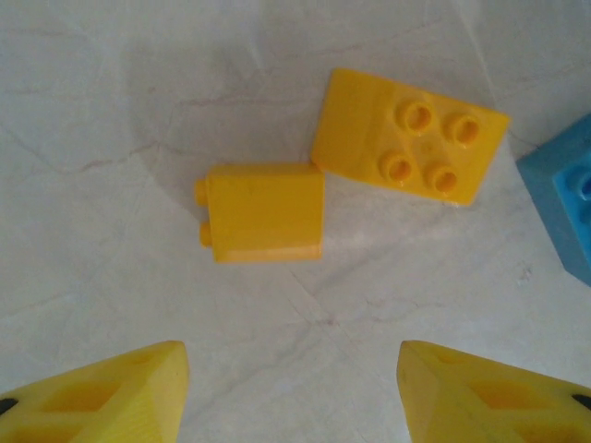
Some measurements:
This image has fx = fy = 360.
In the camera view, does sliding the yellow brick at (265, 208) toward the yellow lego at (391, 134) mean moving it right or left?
Right.
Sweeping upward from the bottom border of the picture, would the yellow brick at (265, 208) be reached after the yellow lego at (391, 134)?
No.
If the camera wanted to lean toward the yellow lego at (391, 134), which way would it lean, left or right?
Right.
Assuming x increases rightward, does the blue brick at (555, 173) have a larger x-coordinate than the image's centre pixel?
Yes.
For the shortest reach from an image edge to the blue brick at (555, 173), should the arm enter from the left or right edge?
Right.
